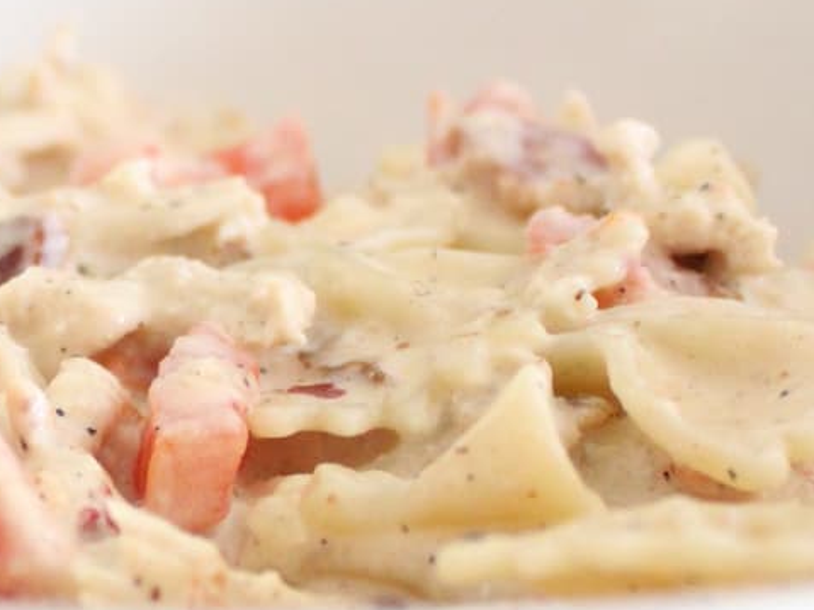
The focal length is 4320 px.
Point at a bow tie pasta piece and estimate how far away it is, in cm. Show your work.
Position in the image: (429, 500)
Edge pixels: (252, 558), (566, 447)
Span in the image = sqrt((566 - 252)^2 + (558 - 447)^2) = 333 px
Actual span: about 3.1 cm
Distance = focal length * actual span / span in the image = 4320 * 3.1 / 333 = 40.2 cm
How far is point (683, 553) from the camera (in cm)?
39.4
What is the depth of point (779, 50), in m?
0.447
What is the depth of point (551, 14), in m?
0.457
